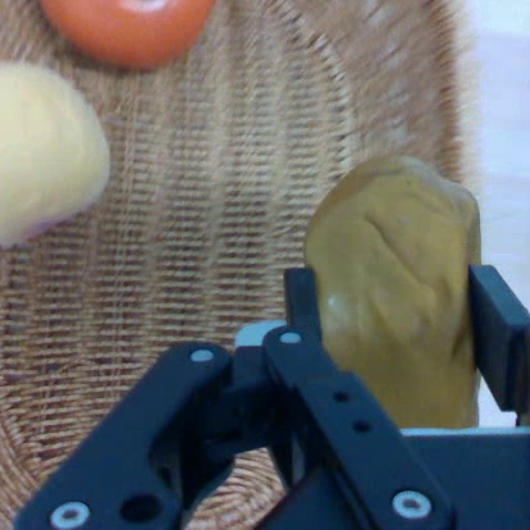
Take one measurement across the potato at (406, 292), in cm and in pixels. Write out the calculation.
Real size: about 3.6 cm
Edges: (318, 292), (467, 292)
Apparent size = 467 - 318 = 149 px
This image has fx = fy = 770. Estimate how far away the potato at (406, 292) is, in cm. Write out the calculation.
Distance from the camera = focal length * real size / apparent size = 770 * 3.6 / 149 = 18.6 cm
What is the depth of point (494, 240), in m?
0.372
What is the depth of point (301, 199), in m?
0.373
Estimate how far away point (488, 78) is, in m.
0.388
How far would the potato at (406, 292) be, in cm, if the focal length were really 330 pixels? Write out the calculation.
Distance from the camera = focal length * real size / apparent size = 330 * 3.6 / 149 = 8.0 cm
